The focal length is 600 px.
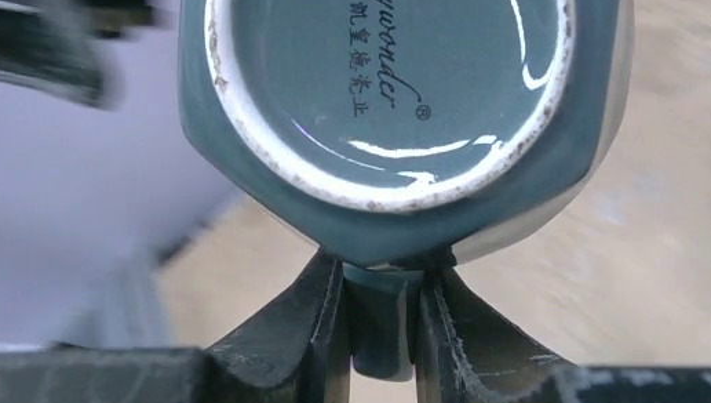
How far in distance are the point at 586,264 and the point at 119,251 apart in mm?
598

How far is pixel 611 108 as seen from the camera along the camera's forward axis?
93mm

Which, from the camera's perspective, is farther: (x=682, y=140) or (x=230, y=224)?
(x=230, y=224)

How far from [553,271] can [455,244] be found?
16.34 inches

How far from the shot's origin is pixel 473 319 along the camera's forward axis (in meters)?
0.093

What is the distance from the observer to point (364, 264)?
0.096 m

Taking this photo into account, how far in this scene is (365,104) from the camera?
0.094 meters

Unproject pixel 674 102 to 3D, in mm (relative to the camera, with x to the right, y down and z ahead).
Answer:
(281, -86, 505)

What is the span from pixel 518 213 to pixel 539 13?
3.1 centimetres

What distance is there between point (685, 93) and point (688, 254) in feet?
0.521

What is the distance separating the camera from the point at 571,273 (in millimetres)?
472

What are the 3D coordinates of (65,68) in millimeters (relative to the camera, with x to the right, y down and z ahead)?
(-89, -41, 188)

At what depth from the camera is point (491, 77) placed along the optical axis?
0.091 meters

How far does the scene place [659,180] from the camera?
1.555 feet

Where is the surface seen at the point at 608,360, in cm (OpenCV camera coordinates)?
(18.1, 11.4, 42.0)

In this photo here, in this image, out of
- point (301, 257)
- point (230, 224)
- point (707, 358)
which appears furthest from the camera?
point (230, 224)

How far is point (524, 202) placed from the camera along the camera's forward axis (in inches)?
3.64

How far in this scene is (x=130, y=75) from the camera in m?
0.681

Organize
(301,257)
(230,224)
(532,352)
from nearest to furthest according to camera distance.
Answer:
1. (532,352)
2. (301,257)
3. (230,224)

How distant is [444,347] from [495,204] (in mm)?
24

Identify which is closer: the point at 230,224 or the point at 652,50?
the point at 652,50

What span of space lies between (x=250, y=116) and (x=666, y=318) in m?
0.412

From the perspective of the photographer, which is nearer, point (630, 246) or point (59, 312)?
point (630, 246)
